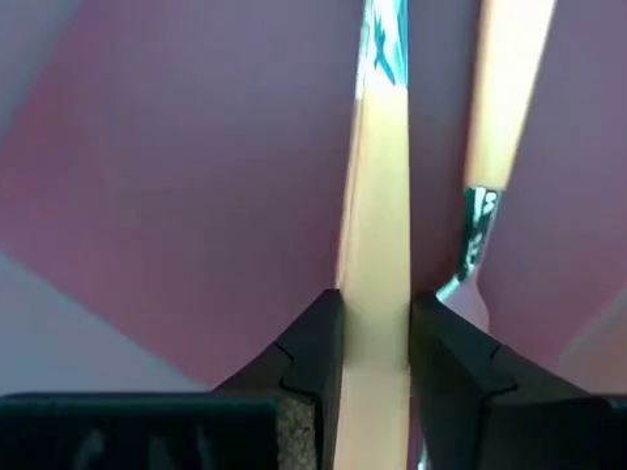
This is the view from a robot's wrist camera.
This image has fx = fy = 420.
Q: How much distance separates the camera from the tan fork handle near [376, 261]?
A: Seen from the camera, the tan fork handle near [376, 261] lies at a depth of 9.6 centimetres.
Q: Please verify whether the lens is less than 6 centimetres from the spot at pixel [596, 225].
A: Nope
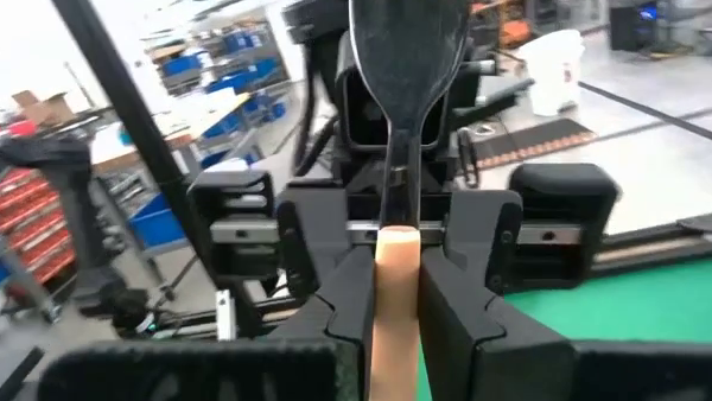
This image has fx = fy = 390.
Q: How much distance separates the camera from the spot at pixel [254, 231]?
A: Seen from the camera, the spot at pixel [254, 231] lies at a depth of 18.0 centimetres.
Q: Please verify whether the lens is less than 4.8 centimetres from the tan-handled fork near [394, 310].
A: Nope
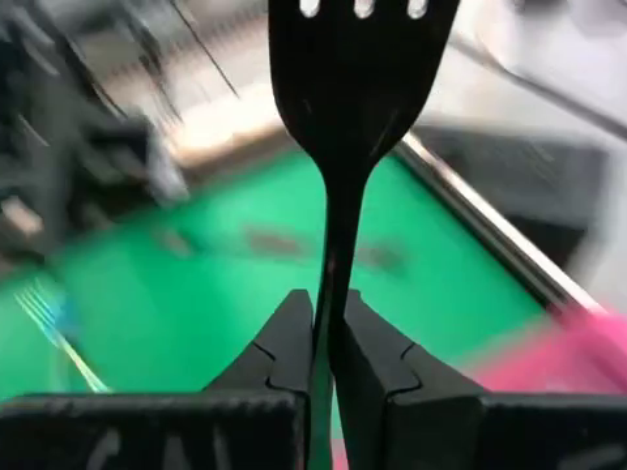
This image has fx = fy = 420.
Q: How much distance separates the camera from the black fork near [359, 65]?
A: Seen from the camera, the black fork near [359, 65] lies at a depth of 7.6 centimetres.
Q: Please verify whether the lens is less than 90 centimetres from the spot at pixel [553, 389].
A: Yep
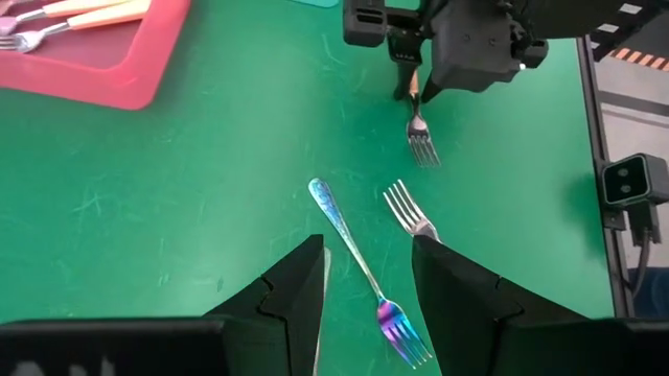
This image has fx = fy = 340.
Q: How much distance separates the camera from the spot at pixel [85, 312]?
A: Seen from the camera, the spot at pixel [85, 312] lies at a depth of 25.8 centimetres.
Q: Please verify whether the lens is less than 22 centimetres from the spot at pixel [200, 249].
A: Nope
